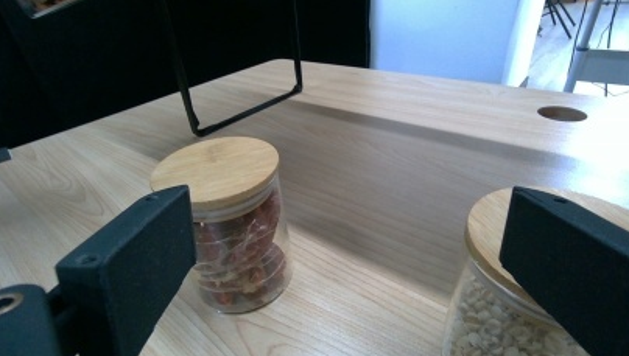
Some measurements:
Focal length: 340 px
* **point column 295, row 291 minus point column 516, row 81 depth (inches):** -70
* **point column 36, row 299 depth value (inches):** 2
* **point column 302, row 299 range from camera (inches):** 8
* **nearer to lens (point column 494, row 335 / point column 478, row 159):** point column 494, row 335
